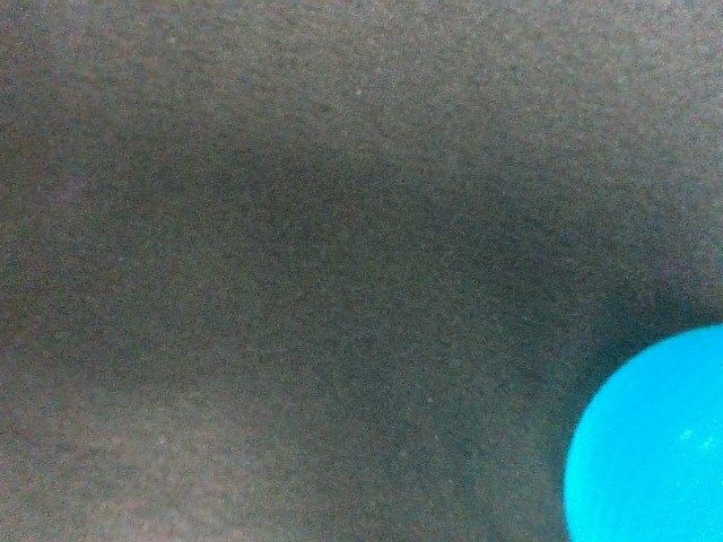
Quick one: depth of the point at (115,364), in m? 0.127 m
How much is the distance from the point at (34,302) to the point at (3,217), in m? 0.017 m
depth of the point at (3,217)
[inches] 5.0 in
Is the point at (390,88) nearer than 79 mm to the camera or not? Nope
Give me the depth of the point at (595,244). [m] 0.125 m
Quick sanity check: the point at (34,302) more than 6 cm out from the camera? Yep
